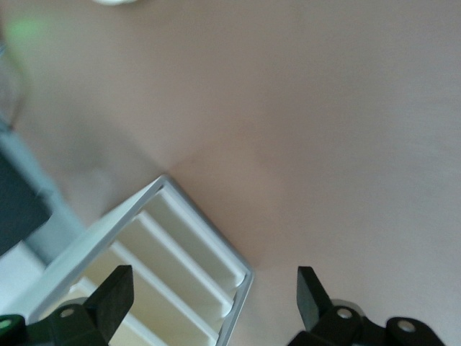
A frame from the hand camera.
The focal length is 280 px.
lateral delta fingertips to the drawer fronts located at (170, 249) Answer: 10.0 centimetres left, approximately.
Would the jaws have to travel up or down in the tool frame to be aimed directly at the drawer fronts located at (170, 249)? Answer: It's down in the gripper's frame.
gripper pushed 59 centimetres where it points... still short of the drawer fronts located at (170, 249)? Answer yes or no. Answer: No
